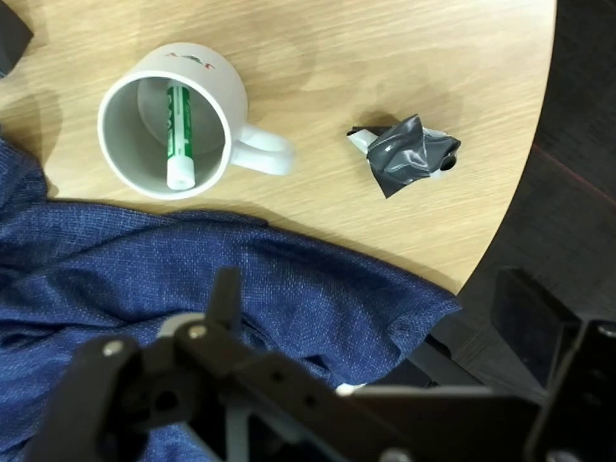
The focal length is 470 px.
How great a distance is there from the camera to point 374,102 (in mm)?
407

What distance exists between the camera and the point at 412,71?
39.7 centimetres

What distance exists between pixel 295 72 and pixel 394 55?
0.268 ft

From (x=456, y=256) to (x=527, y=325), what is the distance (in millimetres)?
358

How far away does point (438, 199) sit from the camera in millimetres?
457

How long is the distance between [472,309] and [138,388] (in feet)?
5.16

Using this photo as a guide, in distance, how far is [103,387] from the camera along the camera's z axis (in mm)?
92

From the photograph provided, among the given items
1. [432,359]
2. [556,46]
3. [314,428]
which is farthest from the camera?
[556,46]

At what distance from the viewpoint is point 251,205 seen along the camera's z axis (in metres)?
0.45

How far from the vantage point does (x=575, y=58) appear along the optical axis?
1170 millimetres

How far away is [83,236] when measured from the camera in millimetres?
436

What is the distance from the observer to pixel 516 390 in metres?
1.73

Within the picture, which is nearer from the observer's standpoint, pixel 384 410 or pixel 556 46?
pixel 384 410

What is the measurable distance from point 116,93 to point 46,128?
14.6 centimetres

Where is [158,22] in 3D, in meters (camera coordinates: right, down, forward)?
(-0.118, -0.165, 0.365)

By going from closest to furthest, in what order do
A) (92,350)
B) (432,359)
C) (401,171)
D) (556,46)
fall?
(92,350) < (401,171) < (432,359) < (556,46)

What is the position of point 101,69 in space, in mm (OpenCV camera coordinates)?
(-171, -133, 379)

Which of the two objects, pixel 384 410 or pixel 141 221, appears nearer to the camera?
pixel 384 410

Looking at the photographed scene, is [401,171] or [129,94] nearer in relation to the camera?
[129,94]

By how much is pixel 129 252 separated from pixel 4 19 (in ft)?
0.69

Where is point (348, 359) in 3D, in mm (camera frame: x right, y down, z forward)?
(42, 133, 493)

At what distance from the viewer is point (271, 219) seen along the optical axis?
455 millimetres

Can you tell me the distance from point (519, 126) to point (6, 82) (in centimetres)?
44.1
